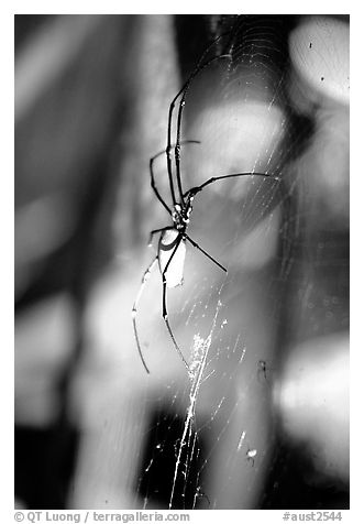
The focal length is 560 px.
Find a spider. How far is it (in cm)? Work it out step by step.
Pixel: (178, 215)
Edge pixels: (149, 370), (208, 50)
Apparent span = sqrt((208 - 149)^2 + (370 - 50)^2) = 325 px
True span: about 14.0 cm
Distance = focal length * true span / apparent span = 560 * 14.0 / 325 = 24.1 cm
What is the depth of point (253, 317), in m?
0.242
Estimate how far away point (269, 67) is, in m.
0.222
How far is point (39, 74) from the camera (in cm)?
22.1
